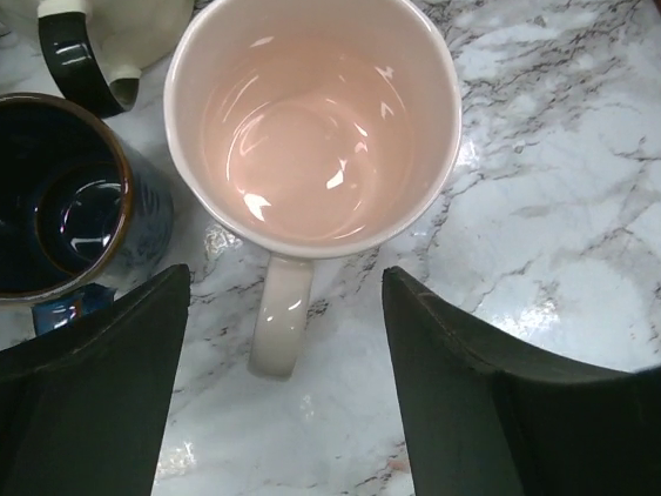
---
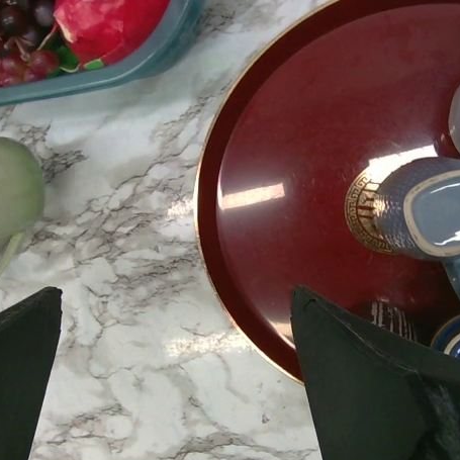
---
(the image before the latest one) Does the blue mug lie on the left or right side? left
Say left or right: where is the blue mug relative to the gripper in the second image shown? right
